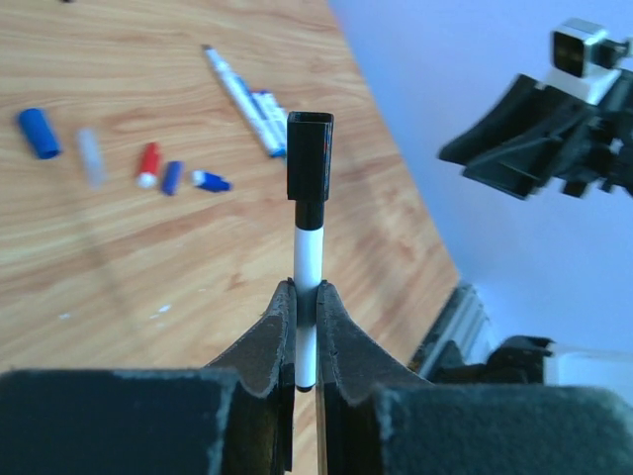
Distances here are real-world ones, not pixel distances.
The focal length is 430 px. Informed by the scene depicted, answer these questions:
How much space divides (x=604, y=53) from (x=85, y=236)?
46.0 centimetres

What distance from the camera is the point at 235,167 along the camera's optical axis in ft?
1.416

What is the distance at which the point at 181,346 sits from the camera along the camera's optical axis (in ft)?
1.034

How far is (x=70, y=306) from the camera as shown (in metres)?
0.266

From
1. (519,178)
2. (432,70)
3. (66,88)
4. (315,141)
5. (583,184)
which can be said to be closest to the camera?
(315,141)

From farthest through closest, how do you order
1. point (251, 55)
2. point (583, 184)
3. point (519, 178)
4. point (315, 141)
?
1. point (251, 55)
2. point (583, 184)
3. point (519, 178)
4. point (315, 141)

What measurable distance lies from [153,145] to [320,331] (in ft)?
0.974

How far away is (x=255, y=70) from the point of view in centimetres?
52.1

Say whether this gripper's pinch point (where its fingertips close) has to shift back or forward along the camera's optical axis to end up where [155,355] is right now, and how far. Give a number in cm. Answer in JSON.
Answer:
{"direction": "forward", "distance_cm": 14.9}

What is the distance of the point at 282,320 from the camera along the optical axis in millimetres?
106

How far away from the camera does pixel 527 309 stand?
80.8cm

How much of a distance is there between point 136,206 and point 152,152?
0.156 ft

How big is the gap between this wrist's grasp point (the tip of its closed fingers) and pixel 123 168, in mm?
244

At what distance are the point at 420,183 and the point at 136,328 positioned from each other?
66.1cm

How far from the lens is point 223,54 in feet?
1.576

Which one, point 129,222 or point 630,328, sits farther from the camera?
point 630,328

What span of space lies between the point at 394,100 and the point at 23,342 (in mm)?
740

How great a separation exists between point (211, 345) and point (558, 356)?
1.275ft

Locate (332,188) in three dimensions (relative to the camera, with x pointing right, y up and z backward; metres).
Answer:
(0.021, 0.064, -0.564)

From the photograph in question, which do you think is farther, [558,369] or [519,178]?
[558,369]

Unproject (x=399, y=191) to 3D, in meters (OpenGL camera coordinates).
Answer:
(0.139, 0.078, -0.729)

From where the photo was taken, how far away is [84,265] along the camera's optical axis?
28.2 cm

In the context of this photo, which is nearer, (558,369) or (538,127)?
(538,127)

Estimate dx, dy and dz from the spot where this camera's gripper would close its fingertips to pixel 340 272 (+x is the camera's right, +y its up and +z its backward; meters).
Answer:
(0.031, -0.023, -0.360)

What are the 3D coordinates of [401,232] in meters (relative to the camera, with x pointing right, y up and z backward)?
(0.133, 0.008, -0.678)

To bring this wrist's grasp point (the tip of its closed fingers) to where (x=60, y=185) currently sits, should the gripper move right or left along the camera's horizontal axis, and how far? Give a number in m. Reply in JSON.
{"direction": "left", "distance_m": 0.172}

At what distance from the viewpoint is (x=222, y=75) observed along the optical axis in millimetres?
453
